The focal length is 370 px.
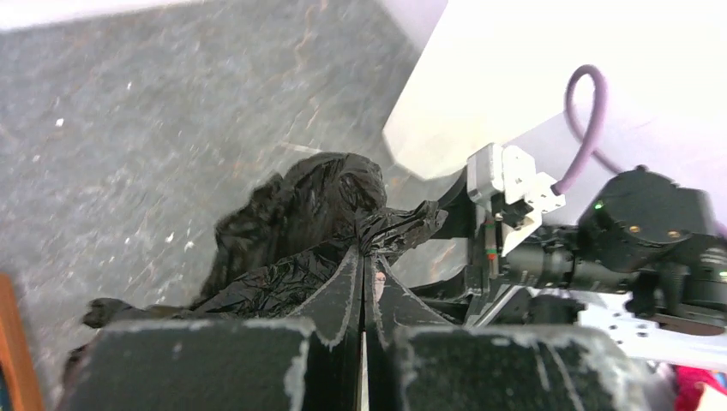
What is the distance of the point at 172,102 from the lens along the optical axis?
20.96 inches

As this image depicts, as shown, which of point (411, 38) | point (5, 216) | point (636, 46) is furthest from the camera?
point (411, 38)

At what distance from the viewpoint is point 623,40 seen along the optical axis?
55.9cm

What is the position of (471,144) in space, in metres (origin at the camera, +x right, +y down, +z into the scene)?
(0.150, -0.092, 0.545)

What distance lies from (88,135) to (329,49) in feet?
1.364

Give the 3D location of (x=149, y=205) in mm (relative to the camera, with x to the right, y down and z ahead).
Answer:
(-281, -2, 470)

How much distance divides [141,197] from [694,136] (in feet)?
2.589

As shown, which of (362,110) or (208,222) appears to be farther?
(362,110)

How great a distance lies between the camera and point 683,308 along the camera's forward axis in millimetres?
274

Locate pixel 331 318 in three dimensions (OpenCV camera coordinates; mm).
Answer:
(-8, 24, 79)

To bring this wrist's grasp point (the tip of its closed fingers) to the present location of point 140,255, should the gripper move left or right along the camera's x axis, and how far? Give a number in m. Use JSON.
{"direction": "left", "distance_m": 0.275}

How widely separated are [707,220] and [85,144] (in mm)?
631

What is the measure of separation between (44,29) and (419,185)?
589 mm

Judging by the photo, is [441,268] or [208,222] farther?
[441,268]

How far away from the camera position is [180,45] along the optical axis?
1.875ft

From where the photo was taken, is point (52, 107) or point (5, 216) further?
point (52, 107)

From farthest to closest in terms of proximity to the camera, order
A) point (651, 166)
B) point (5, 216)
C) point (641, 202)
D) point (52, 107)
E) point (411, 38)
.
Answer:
point (411, 38), point (651, 166), point (52, 107), point (5, 216), point (641, 202)

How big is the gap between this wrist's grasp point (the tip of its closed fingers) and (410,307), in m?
0.065

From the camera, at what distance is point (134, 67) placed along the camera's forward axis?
0.529 m

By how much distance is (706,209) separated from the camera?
0.794ft

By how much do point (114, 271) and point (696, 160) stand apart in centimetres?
82.1

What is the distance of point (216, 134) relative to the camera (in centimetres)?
54.1

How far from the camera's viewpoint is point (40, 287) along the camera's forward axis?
0.396 metres

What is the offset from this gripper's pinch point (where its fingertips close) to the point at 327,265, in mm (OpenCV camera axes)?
(-19, 10, 31)

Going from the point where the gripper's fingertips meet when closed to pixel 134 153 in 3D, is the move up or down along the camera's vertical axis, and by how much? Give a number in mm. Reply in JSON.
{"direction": "up", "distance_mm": 89}

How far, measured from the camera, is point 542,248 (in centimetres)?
30.2

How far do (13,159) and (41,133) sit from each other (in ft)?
0.144
